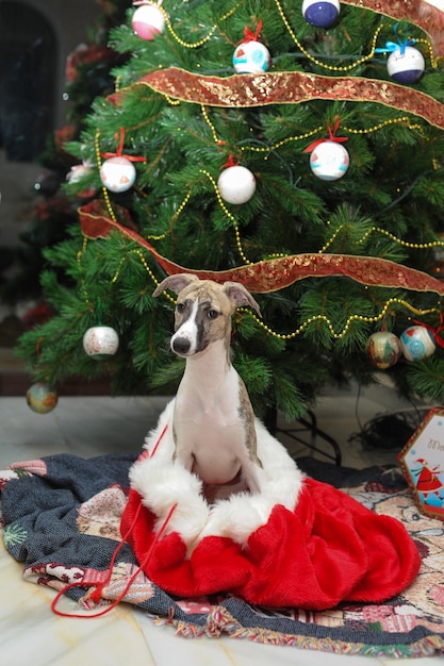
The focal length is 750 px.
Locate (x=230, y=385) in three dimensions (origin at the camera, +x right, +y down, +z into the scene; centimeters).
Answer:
(2, 11, 156)

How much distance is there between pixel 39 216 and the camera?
3045mm

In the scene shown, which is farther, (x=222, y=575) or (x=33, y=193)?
(x=33, y=193)

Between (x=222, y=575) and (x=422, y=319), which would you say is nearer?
(x=222, y=575)

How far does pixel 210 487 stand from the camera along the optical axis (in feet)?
5.51

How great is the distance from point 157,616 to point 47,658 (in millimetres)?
218

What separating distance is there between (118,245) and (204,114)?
417 millimetres

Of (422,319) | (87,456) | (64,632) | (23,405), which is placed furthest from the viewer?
(23,405)

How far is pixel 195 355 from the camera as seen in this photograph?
1.50m

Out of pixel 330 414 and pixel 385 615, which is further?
pixel 330 414

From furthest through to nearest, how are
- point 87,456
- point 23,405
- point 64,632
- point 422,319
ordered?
point 23,405 → point 87,456 → point 422,319 → point 64,632

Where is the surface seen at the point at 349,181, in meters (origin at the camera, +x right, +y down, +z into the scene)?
(0.34, -0.40, 1.97)

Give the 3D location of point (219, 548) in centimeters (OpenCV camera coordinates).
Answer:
(0, 42, 146)

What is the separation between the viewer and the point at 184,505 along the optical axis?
1.50 metres

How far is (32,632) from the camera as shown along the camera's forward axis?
1.28m

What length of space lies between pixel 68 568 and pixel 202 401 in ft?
1.37

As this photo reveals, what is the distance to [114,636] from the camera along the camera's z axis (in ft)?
4.17

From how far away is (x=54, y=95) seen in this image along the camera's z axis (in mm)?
3008

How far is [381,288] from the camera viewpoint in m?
1.93

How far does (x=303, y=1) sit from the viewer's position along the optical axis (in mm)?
1877

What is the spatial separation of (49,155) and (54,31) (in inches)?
19.3

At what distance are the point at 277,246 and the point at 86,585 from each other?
1022 millimetres

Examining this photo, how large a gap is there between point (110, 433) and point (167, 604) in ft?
4.49
